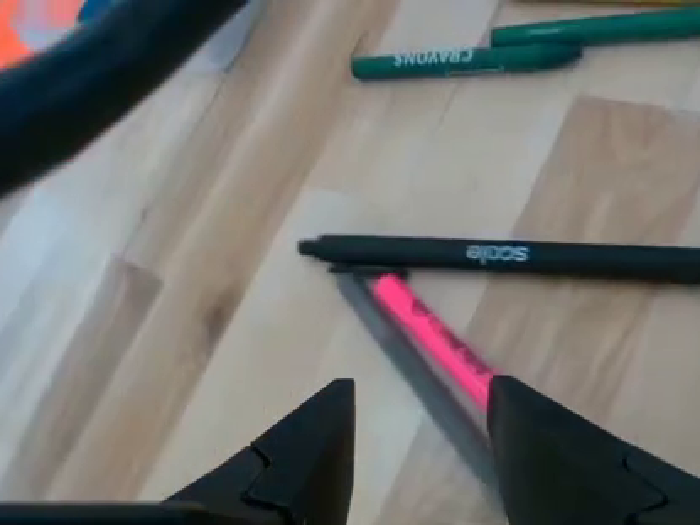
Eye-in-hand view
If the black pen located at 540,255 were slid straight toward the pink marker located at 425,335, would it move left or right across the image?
left
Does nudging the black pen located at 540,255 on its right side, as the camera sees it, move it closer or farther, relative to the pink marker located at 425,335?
closer
